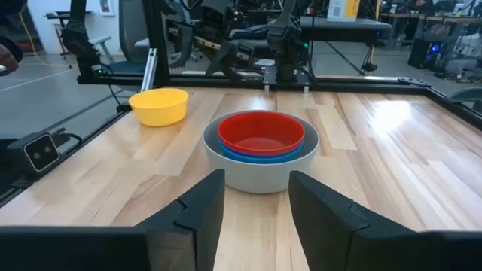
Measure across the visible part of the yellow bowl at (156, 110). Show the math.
Actual size ≈ 10.0 cm
Edges: (133, 110), (186, 104)
Apparent size = √((186 - 133)² + (110 - 104)²) = 53 px
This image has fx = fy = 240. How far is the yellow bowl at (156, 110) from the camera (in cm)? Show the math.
Distance = focal length × actual size / apparent size = 240 × 10.0 / 53 = 45.3 cm
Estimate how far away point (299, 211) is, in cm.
9.2
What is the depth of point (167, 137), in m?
0.45
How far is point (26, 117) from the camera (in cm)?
253.2
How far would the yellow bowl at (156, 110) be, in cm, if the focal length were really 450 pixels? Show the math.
Distance = focal length × actual size / apparent size = 450 × 10.0 / 53 = 84.9 cm
